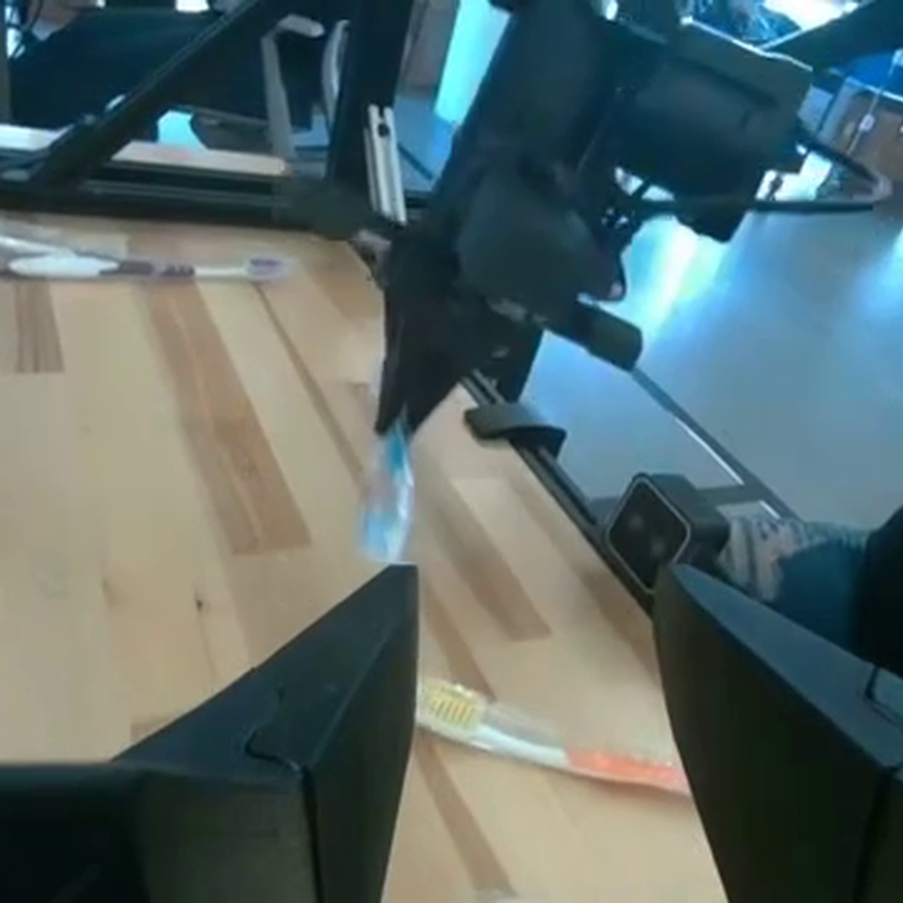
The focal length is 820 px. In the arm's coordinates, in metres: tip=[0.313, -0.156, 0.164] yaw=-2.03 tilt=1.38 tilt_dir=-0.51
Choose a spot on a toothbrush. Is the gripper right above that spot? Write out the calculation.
Toothbrush: at (462, 716)
Going straight down, the gripper lands: below the picture
Offset right in the picture ≈ 0.022 m
Offset up in the picture ≈ 0.122 m
Picture right, in the arm's axes = (cos(yaw), sin(yaw)) = (cos(-2.03), sin(-2.03)) = (-0.443, -0.896)
Picture up, in the arm's axes = (-sin(yaw), cos(yaw)) = (0.896, -0.443)
Move = offset right · picture right + offset up · picture up = 0.022 · (-0.443, -0.896) + 0.122 · (0.896, -0.443) = (0.100, -0.074) m
New position = tip + move = (0.313, -0.156) + (0.100, -0.074) = (0.413, -0.230) m
Distance to move = √(0.100² + (-0.074)²) = 0.124 m
Lined up (within 0.02 m)? 0.124 ≥ 0.02, so no
